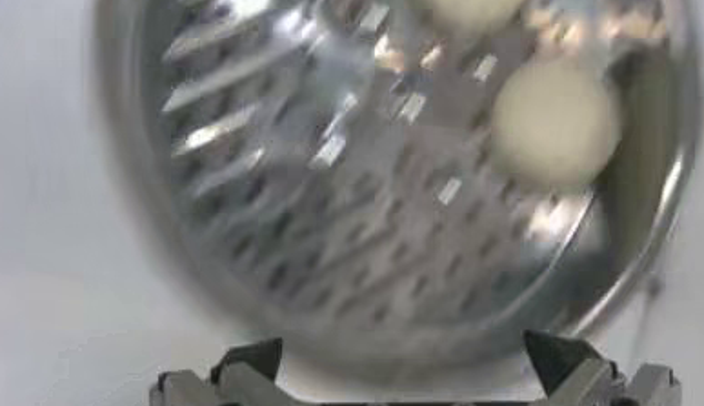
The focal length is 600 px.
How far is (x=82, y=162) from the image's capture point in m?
0.441

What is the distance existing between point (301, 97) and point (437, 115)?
0.260 feet

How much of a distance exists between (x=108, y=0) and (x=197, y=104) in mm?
79

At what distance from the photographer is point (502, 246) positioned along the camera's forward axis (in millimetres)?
355

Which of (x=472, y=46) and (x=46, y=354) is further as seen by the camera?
(x=46, y=354)

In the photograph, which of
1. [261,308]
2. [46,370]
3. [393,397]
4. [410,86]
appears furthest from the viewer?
[46,370]

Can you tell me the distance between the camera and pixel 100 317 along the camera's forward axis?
440 mm

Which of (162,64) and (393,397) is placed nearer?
(393,397)

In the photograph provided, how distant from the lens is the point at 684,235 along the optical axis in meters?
0.550

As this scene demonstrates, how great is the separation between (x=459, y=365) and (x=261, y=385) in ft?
0.514

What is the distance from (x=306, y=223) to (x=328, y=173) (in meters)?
0.029

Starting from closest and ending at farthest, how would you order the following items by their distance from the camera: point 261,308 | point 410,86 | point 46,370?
point 261,308
point 410,86
point 46,370

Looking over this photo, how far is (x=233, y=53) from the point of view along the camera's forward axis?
0.319 metres

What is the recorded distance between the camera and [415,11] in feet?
1.125

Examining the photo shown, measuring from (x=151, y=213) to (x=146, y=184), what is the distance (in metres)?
0.015

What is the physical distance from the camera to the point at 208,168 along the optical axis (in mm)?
313

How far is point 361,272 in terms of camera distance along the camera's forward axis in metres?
0.334

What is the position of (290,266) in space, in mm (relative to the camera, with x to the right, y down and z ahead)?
(-33, 34, 324)

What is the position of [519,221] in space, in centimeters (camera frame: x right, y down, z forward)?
(10.1, 1.1, 35.8)

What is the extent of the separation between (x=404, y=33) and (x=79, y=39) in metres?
0.251

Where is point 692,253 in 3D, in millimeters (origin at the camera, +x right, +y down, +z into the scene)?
(316, 47, 538)

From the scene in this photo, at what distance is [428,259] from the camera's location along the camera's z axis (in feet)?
1.127

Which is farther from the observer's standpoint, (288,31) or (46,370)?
(46,370)
